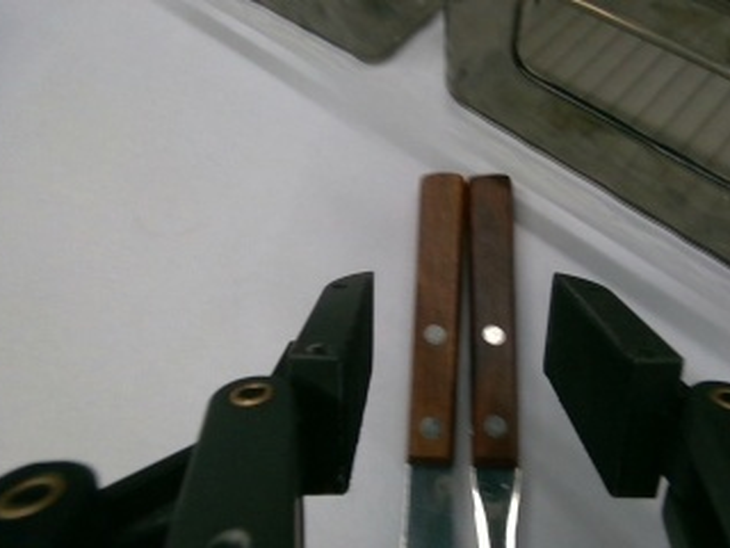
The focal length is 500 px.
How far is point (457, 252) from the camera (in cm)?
15.8
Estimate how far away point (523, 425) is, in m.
0.14
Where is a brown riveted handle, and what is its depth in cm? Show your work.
Location: (443, 186)
Edge pixels: (430, 461), (444, 174)
Size in pixels = √((444 - 430)² + (461 - 174)²) = 287 px
Physical size ≈ 9.3 cm
Depth = focal length × physical size / size in pixels = 500 × 9.3 / 287 = 16.2 cm
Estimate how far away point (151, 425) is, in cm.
15.5
